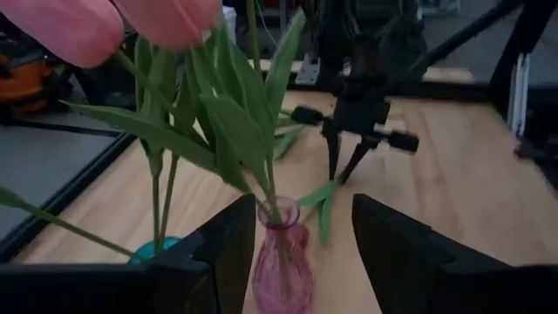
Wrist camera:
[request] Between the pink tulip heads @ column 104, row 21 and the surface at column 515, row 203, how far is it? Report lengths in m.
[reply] about 0.515 meters
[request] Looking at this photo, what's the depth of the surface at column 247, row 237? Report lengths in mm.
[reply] about 89 millimeters
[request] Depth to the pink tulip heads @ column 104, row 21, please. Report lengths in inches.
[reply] about 4.6 inches
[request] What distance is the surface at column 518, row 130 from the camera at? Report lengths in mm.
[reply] about 530 millimeters
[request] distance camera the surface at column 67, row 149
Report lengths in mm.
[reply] about 1952 millimeters
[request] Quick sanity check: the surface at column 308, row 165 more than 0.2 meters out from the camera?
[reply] yes
